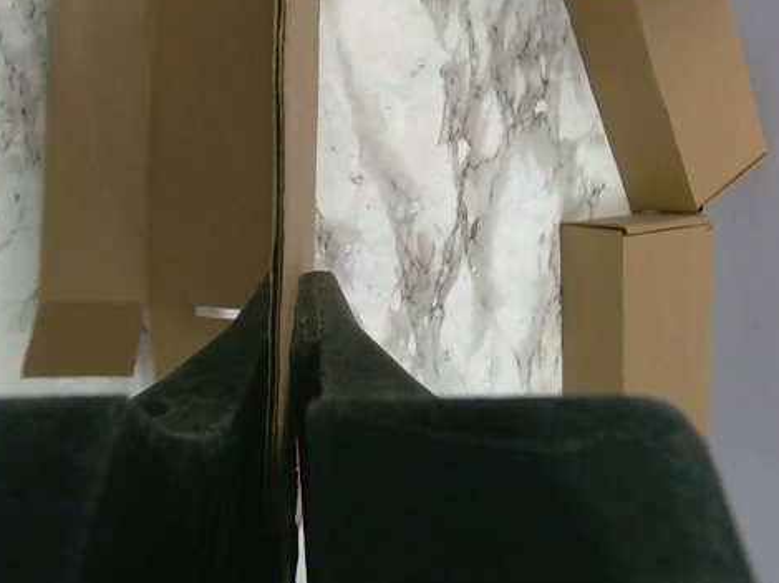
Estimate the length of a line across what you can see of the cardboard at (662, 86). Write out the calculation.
Actual size ≈ 11.0 cm
Endpoints: (599, 106), (744, 61)
Size in the image = √((744 − 599)² + (106 − 61)²) = 152 px
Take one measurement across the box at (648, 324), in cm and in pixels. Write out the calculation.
Actual size ≈ 10.6 cm
Endpoints: (562, 324), (710, 324)
Size in the image = 710 − 562 = 148 px
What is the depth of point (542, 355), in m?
0.454
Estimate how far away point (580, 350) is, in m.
0.448
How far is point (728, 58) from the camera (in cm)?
45.6
